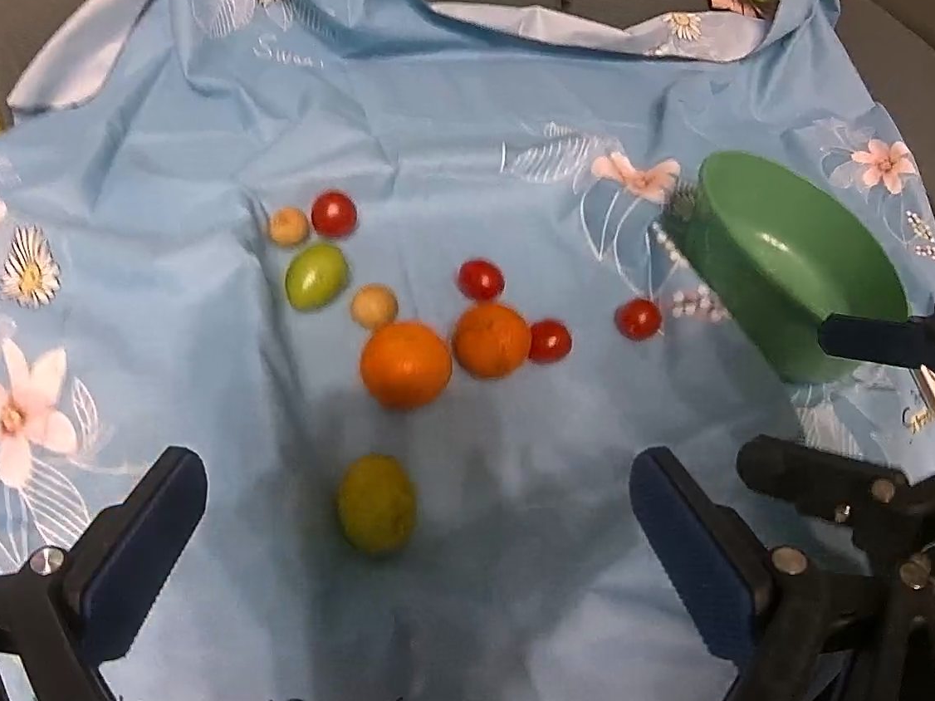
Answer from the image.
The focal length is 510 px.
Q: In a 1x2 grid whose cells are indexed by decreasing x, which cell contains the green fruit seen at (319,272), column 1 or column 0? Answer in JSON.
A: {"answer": "column 1"}
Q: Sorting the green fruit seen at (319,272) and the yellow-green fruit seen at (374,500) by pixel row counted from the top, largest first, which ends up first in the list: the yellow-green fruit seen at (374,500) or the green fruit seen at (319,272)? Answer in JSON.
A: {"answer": "the yellow-green fruit"}
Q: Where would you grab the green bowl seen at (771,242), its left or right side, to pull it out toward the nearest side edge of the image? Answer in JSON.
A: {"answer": "right"}
